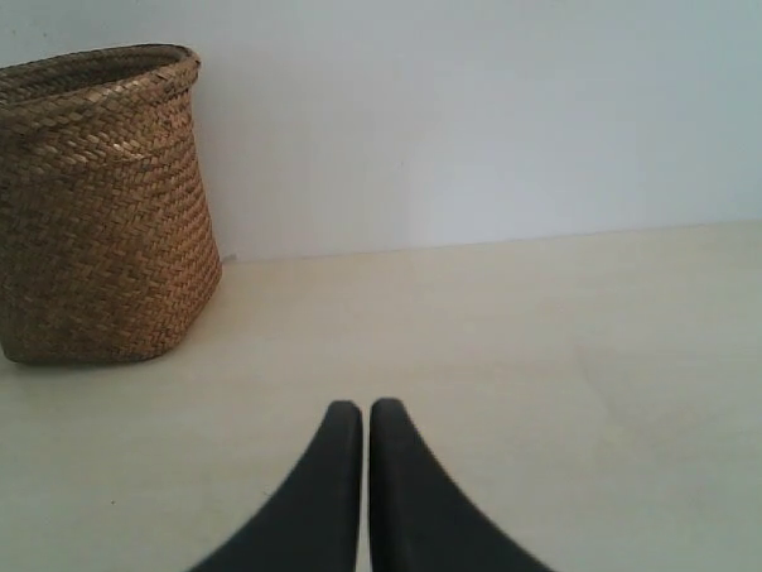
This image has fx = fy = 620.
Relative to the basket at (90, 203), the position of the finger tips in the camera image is lower.
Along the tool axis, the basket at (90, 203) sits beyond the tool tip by 33 centimetres.
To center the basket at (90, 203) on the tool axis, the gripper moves 19 centimetres to the left and 3 centimetres down.
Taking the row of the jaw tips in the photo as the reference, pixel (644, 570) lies below it.
